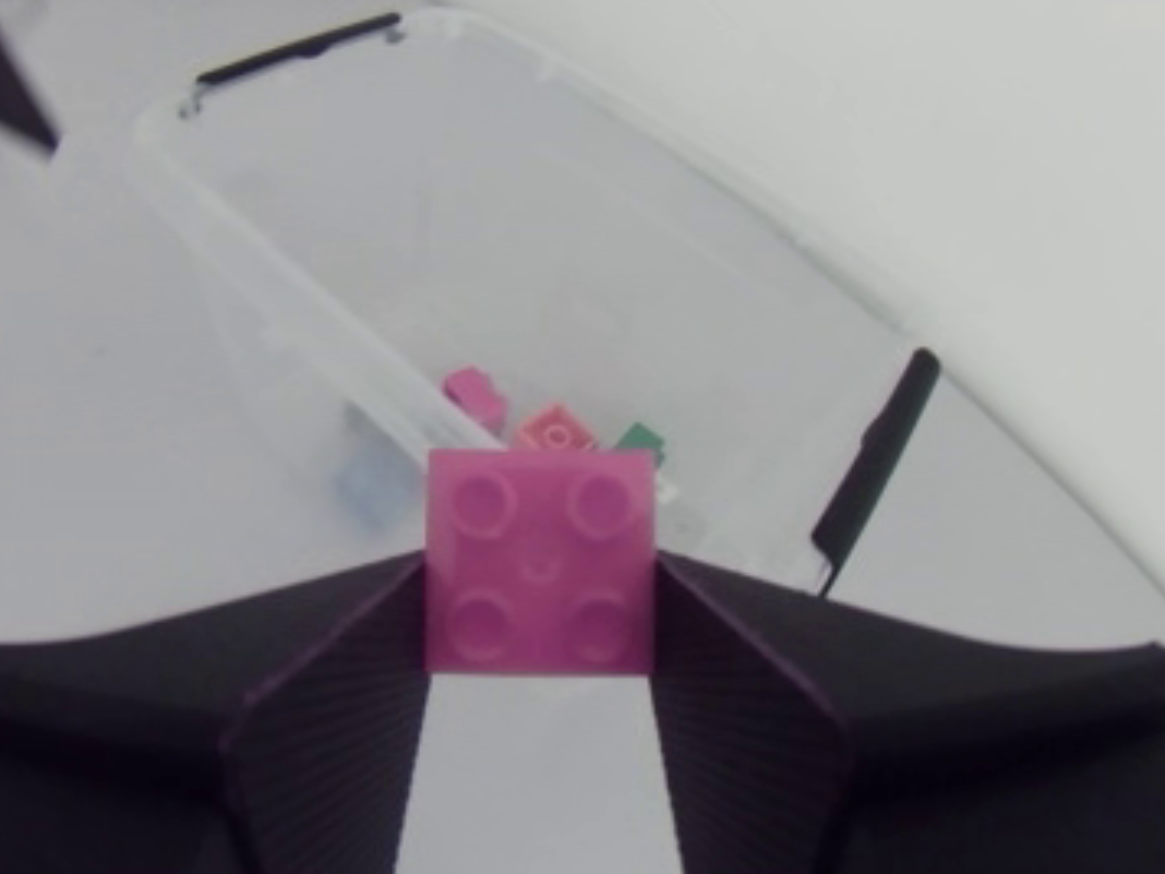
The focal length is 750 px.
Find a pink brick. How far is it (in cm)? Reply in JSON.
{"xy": [538, 512], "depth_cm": 9.9}
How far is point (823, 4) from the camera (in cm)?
46.6
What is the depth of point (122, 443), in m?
0.346
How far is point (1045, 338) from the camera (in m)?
0.457
